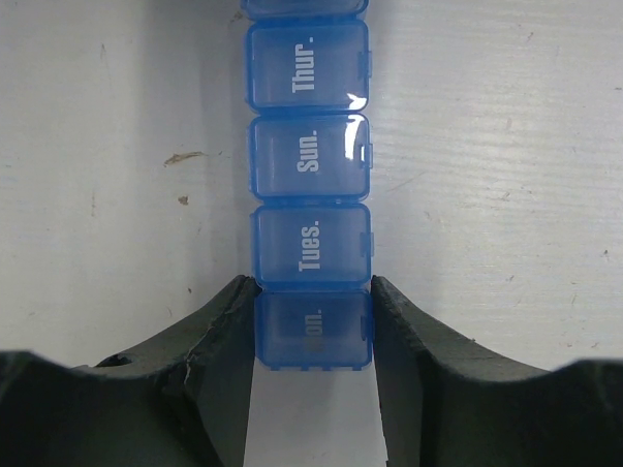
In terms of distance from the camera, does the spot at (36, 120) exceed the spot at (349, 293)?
Yes.
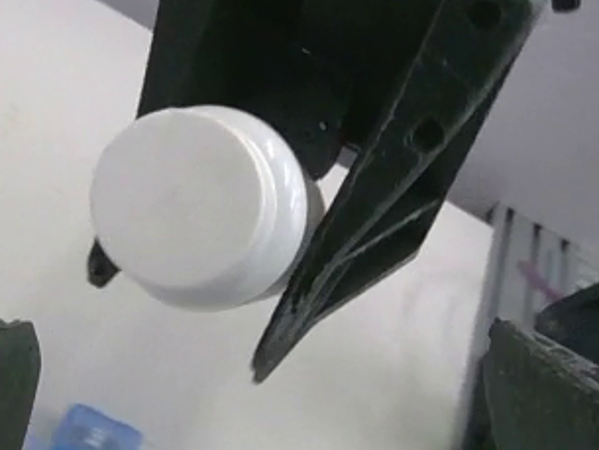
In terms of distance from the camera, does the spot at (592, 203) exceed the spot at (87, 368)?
Yes.
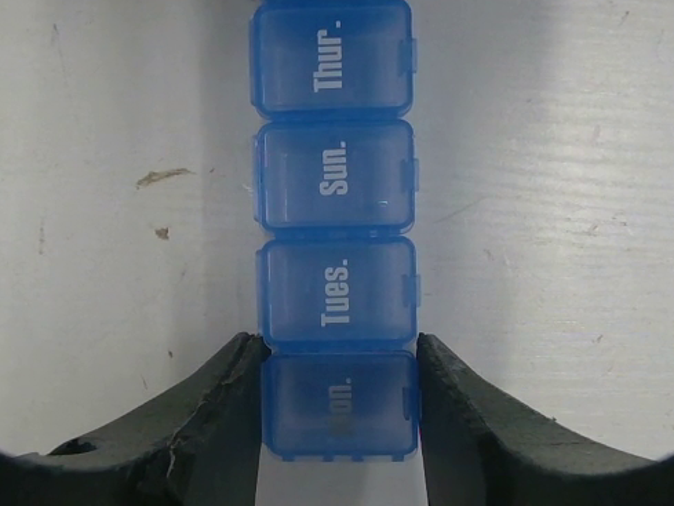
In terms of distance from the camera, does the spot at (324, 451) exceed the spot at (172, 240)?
No.
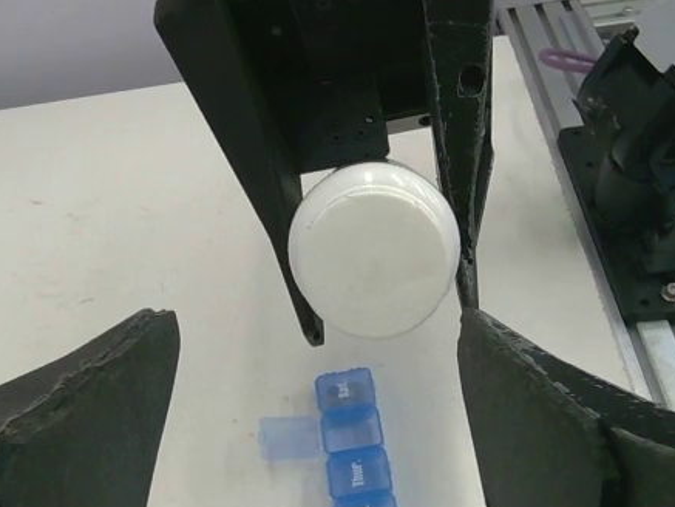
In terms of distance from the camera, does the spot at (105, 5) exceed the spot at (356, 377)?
Yes.
